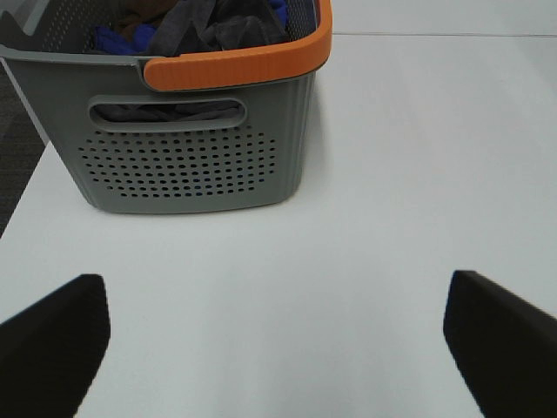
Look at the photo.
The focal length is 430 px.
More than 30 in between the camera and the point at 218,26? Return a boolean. false
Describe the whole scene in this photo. A grey plastic basket with an orange rim section sits on a white tabletop, holding dark grey, blue and brown cloth. The rest of the table is empty. Two dark gripper fingers show at the lower left and lower right edges.
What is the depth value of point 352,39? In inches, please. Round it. 27
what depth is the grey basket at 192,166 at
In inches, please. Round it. 15
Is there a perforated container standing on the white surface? Yes, a perforated container stands on the white surface.
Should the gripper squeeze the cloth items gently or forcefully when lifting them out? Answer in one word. Gently
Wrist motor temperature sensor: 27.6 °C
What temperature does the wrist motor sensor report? 27.6 °C
